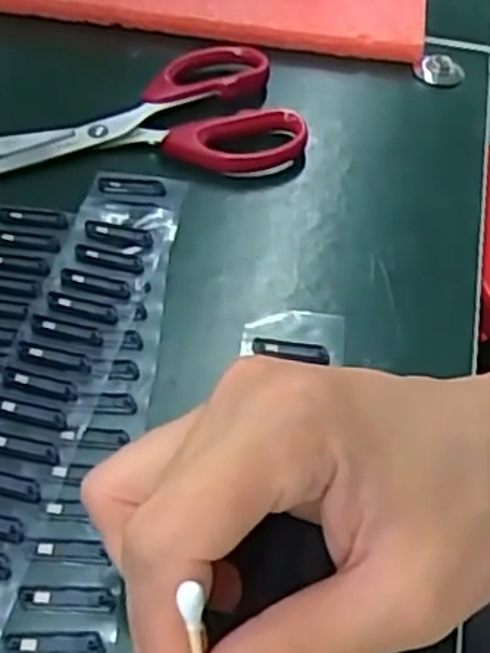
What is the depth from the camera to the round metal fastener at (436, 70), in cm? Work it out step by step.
Edge pixels: (413, 70), (464, 70)
Physical size parallel to the image plane ~ 2.5 cm
Apparent size = 464 - 413 = 51 px
Focal length ~ 870 px
Distance from the camera = focal length * physical size / apparent size = 870 * 2.5 / 51 = 42.6 cm
